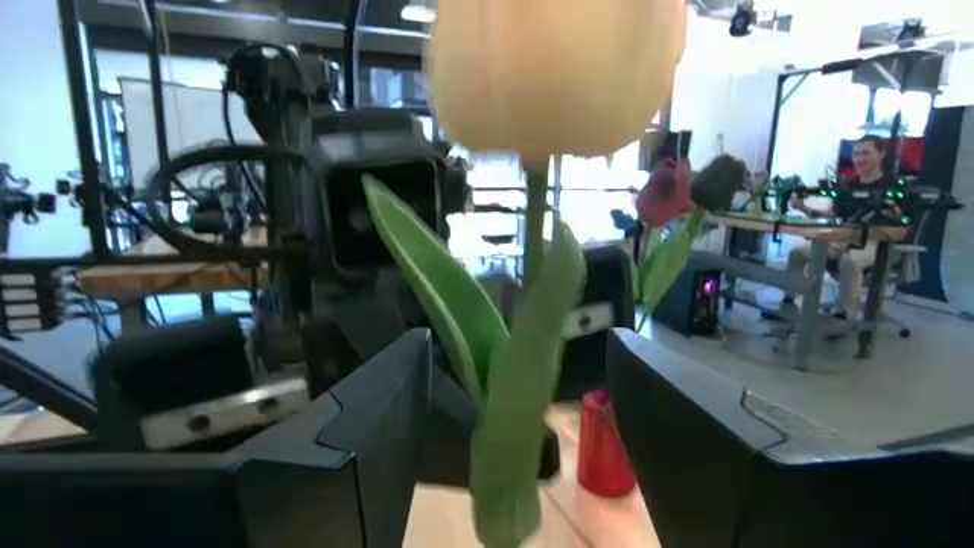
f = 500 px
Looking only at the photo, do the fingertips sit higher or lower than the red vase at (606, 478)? higher
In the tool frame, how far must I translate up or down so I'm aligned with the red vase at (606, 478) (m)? down: 0.30 m
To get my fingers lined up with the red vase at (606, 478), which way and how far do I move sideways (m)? right: 0.11 m
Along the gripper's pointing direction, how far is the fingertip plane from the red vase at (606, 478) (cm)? approximately 28 cm
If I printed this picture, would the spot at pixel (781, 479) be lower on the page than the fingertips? yes
